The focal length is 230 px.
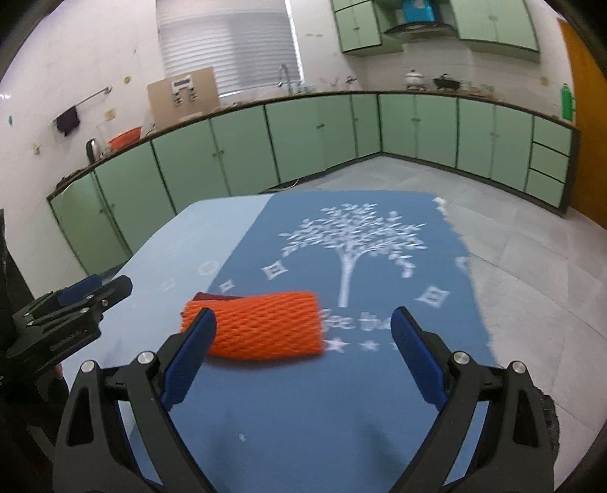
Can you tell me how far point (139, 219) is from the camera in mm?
1269

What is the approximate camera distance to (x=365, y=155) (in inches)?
89.80

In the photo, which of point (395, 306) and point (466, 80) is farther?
point (466, 80)

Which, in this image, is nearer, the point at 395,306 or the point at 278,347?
the point at 278,347

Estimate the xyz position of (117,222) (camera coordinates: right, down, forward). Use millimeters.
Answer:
(-1245, -170, 1165)

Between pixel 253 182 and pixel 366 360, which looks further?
pixel 253 182

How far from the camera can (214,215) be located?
454 millimetres

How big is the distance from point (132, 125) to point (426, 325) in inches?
85.40

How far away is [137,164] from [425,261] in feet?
5.266

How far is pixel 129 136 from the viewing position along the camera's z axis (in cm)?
104.1

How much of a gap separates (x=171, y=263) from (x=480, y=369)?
40.1 cm

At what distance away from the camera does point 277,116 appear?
1581 millimetres

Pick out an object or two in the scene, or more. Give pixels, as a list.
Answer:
- bin (550, 421)
- net (262, 326)

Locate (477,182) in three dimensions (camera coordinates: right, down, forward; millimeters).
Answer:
(1529, -587, 1579)

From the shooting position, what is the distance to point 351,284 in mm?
248

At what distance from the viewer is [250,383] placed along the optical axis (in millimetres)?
169

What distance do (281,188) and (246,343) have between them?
5.974ft

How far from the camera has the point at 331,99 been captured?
5.781 ft
